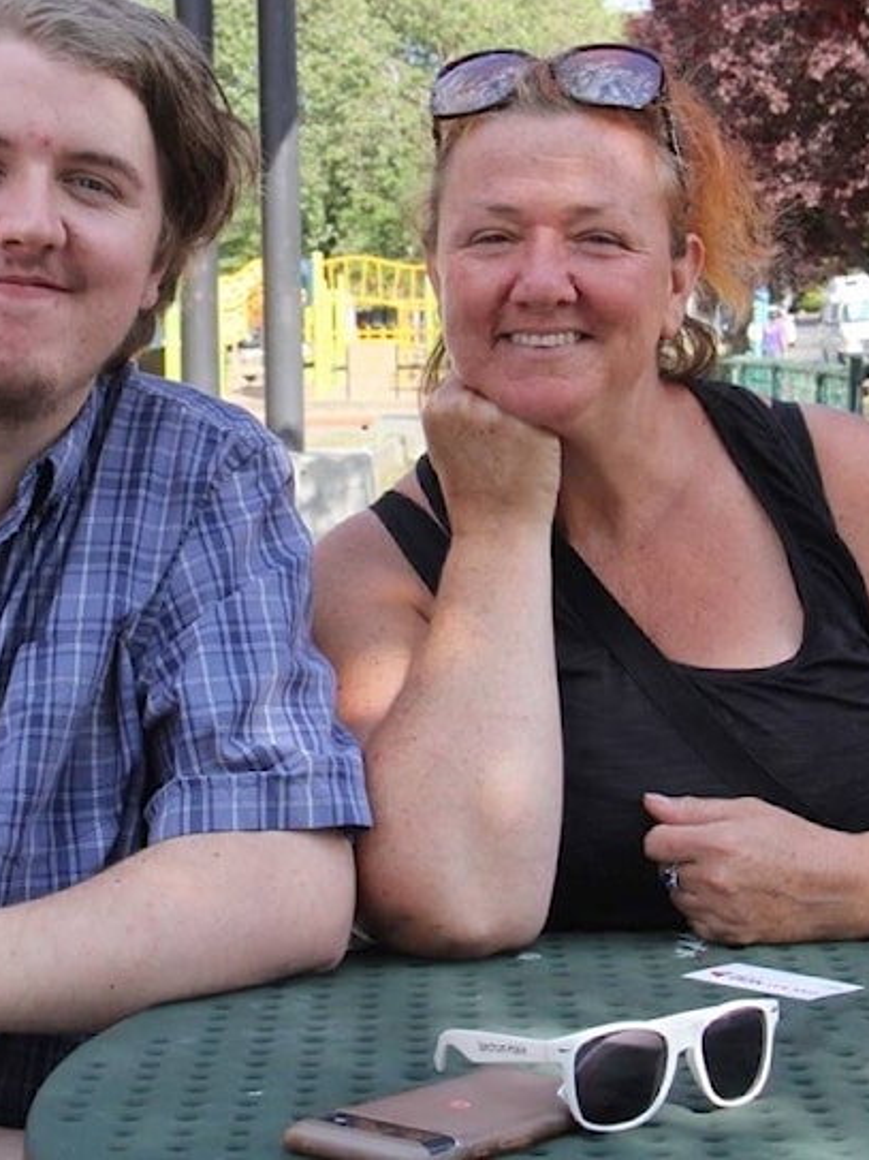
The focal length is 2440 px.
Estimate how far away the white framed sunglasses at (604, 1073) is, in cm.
171.0
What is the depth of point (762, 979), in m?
2.086
